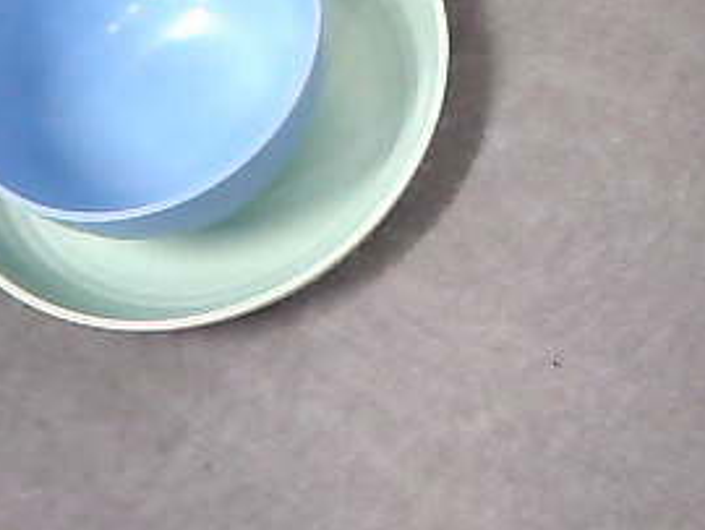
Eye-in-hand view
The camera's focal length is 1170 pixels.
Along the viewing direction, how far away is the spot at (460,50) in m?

The depth is 0.447 meters.

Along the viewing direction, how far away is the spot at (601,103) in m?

The depth is 0.425 meters.

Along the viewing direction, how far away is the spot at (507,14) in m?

The depth is 0.449 meters.

